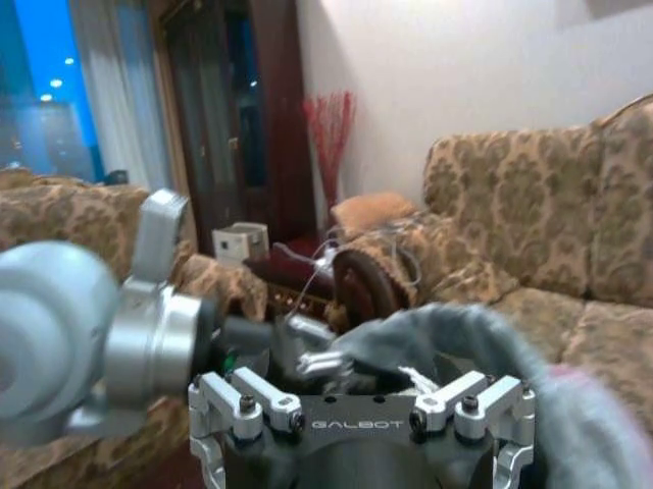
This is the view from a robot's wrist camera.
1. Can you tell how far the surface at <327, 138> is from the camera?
I'd estimate 240.3 centimeters.
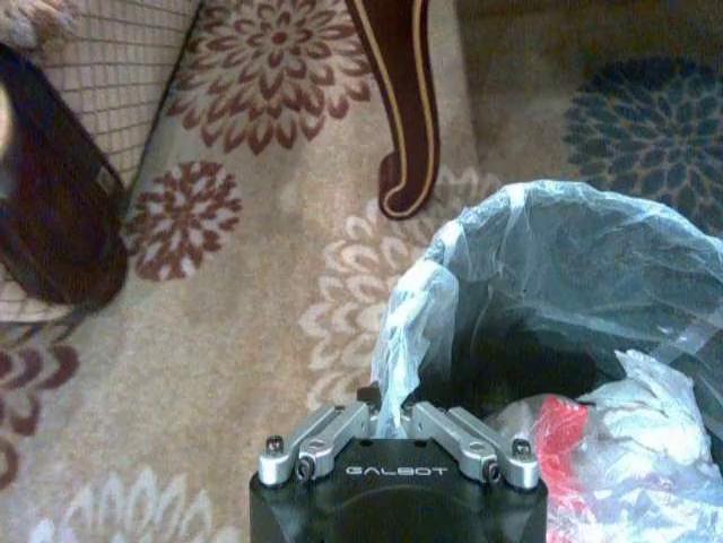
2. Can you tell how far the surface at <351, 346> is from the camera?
I'd estimate 56.6 centimeters.
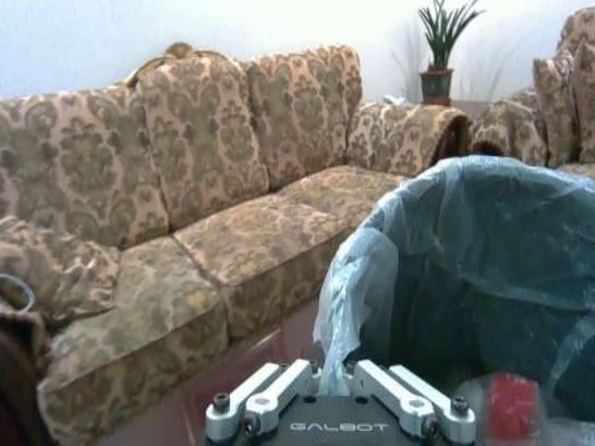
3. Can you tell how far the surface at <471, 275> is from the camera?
I'd estimate 27.5 centimeters.
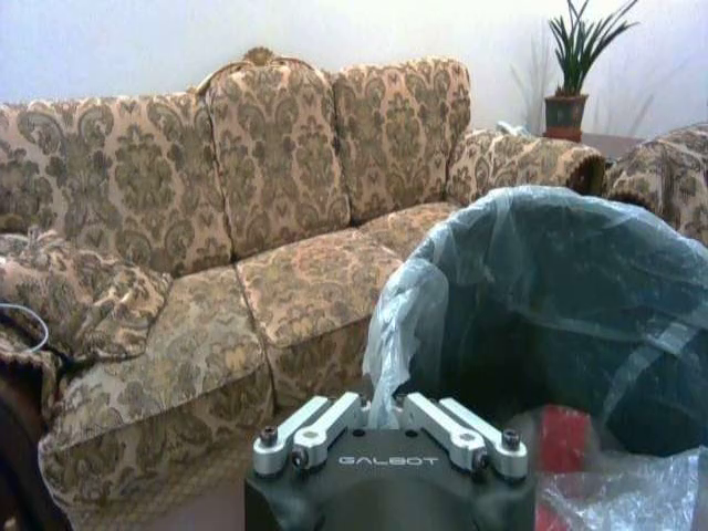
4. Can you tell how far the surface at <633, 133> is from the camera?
I'd estimate 280.8 centimeters.
